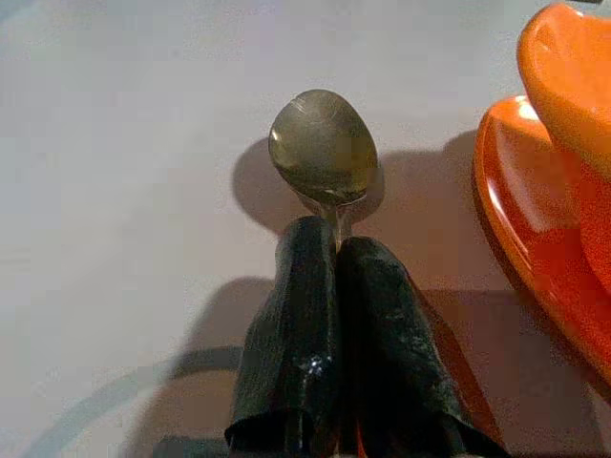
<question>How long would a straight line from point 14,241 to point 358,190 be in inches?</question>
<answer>4.0</answer>
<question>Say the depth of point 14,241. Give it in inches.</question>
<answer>4.2</answer>
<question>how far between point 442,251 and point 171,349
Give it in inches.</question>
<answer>3.4</answer>
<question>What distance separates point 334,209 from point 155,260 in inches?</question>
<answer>2.2</answer>
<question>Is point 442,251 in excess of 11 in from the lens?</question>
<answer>No</answer>
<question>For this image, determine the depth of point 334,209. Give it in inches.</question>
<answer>4.9</answer>
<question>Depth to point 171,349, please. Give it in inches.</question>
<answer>3.7</answer>
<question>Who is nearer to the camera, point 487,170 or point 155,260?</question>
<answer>point 155,260</answer>
